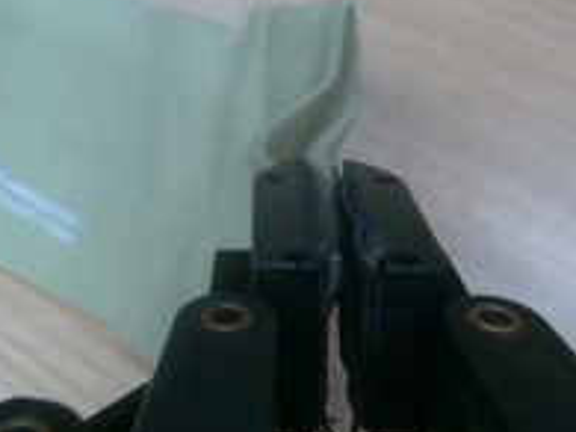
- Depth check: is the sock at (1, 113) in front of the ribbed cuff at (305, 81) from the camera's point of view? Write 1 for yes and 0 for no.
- 0
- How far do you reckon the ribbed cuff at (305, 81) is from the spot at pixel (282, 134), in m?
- approx. 0.012 m
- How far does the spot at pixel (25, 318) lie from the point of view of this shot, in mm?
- approx. 153 mm
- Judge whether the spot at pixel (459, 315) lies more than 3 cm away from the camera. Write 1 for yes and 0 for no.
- 1
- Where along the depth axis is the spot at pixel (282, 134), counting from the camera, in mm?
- approx. 138 mm
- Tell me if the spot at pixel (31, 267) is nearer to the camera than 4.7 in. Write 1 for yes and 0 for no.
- 0
